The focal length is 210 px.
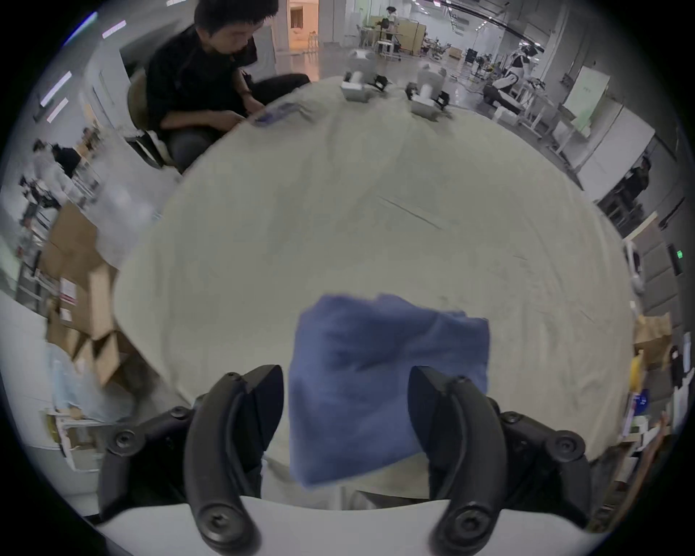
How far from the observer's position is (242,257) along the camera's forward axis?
25.6 cm

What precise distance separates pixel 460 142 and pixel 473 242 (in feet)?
1.09

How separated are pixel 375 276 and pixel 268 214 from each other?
182 mm

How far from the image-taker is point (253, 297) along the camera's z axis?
235 mm

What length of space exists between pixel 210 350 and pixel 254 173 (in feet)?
1.01

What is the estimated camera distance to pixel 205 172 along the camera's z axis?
0.34m

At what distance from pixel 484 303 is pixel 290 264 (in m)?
0.26

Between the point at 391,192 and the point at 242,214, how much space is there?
0.780 ft

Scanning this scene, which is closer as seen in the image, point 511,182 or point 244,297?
point 244,297

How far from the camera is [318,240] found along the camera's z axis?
266 mm

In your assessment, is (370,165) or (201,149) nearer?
(370,165)

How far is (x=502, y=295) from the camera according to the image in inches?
9.46

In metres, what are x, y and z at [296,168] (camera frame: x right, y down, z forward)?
(-0.090, -0.198, 0.324)

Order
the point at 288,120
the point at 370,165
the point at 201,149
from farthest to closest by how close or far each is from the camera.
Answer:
the point at 201,149
the point at 288,120
the point at 370,165

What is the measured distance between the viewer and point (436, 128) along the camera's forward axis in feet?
1.36

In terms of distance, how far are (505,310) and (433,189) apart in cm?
22.6

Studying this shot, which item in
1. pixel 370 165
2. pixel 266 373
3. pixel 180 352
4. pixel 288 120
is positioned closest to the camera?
pixel 266 373

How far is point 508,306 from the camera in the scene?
234 mm

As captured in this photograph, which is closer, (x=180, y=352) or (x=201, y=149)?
(x=180, y=352)

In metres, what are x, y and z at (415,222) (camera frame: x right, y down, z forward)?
(0.098, -0.082, 0.280)

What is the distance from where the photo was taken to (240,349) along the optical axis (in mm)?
211

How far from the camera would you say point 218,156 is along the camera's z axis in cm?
35.8

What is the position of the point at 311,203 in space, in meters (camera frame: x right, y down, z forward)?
(-0.054, -0.114, 0.290)
